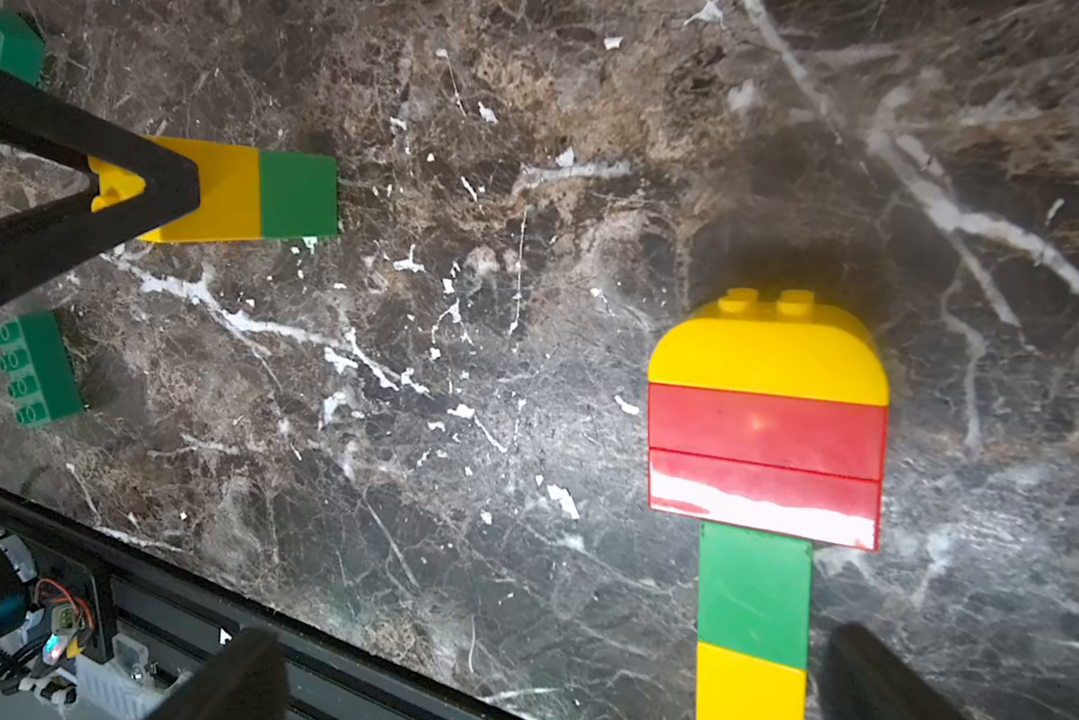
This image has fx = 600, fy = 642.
The green brick at column 753, row 568 is roughly 3.2 cm across.
The yellow brick at column 747, row 689 sits 18.3 cm from the camera.
